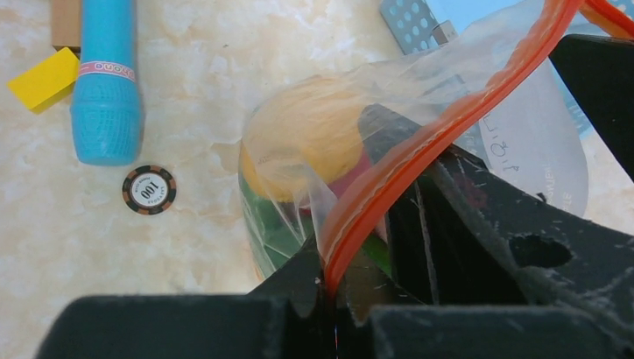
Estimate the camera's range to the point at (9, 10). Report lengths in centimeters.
about 29.6 cm
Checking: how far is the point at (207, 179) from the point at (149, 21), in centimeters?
about 14.1 cm
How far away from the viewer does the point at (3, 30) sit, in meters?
about 0.294 m
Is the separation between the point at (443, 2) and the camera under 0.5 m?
yes
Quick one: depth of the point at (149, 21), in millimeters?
about 320 mm
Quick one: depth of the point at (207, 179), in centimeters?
about 31.9 cm
